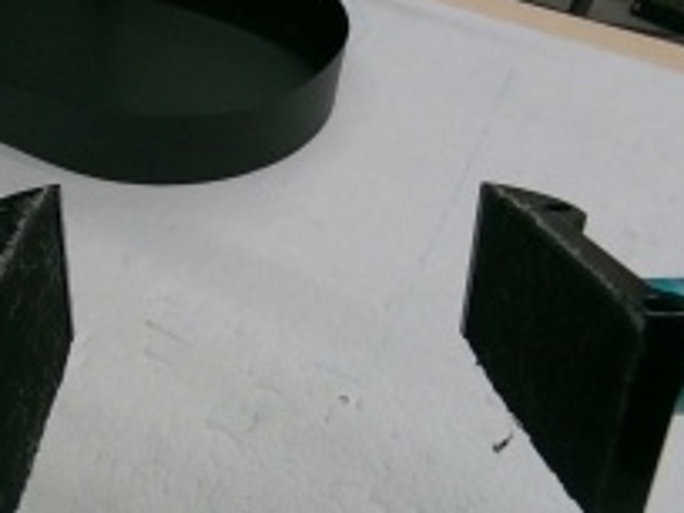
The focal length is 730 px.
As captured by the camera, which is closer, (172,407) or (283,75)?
(172,407)

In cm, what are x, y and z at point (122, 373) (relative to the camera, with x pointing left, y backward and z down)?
(6.1, -19.7, 3.3)

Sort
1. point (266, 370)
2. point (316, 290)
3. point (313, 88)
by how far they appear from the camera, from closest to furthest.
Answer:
point (266, 370)
point (316, 290)
point (313, 88)

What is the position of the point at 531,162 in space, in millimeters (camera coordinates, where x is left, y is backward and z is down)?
(-73, -305, -37)

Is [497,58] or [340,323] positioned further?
[497,58]

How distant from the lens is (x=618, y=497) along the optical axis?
0.287 feet

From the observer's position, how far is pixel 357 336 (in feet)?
0.73

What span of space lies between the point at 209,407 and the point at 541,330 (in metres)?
0.12

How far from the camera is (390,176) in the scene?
11.19 inches

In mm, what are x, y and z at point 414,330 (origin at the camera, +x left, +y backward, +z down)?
(-21, -229, 23)

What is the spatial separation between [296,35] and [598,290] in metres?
0.29

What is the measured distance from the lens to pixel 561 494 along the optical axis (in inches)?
7.77

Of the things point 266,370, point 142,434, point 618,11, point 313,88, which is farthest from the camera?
point 618,11

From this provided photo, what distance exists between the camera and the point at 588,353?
88mm

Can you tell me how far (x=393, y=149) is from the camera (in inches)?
11.73

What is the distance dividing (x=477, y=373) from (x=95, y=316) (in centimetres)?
11.4

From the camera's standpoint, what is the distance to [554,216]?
4.01 inches

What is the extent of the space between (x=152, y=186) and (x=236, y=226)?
0.04 meters

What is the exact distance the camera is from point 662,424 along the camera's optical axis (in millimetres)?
84

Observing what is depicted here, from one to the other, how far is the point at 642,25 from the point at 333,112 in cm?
188.1

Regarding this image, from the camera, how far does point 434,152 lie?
30.0 cm

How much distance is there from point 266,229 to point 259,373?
6.1 cm
